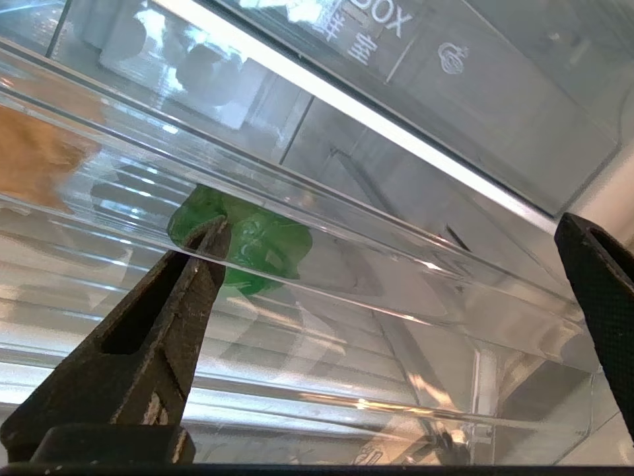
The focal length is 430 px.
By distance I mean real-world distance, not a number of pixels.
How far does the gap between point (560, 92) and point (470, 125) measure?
70 mm

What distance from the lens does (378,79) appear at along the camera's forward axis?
0.275 m

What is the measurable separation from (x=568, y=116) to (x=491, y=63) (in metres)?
0.080

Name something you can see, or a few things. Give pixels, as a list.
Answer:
- pepper [259,251]
- lip [399,264]

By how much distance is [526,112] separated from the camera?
0.304m

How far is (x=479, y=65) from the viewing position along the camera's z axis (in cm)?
28.2

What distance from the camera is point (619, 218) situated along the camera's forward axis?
0.923 feet

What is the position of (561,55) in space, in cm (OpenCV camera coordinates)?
(16.8, -12.6, 27.7)

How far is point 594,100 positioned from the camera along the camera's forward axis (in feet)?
0.976

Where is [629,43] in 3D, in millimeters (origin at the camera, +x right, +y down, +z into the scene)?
(213, -133, 270)

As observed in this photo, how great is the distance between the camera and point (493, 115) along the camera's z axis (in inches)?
11.93

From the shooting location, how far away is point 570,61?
280mm

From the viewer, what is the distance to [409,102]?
28.8cm
